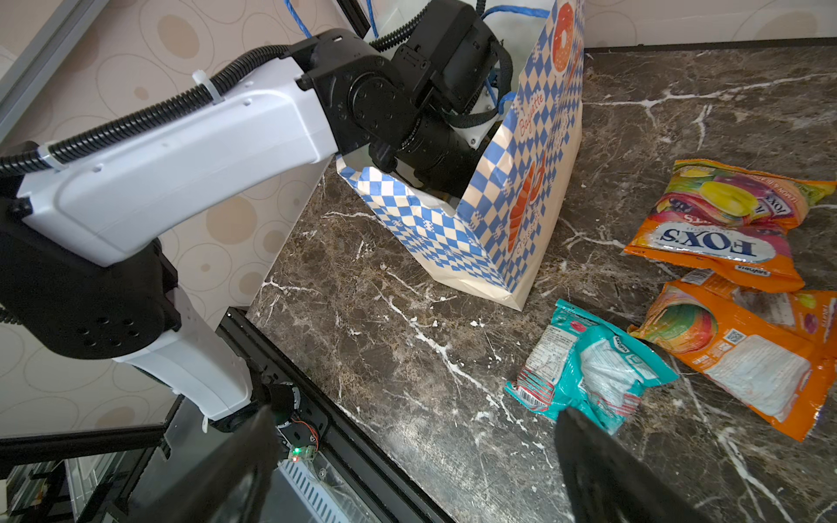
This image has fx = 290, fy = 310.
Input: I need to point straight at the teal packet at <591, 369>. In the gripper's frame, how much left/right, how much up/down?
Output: 194 mm to the right, then 162 mm down
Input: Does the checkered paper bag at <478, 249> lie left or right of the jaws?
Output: right
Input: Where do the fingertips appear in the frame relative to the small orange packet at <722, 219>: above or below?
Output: below
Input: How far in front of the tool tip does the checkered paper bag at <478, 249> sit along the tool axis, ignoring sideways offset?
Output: ~153 mm
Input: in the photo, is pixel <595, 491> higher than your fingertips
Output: no
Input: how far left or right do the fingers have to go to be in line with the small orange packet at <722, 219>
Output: 337 mm to the right
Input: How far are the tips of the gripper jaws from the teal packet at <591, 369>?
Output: ~312 mm
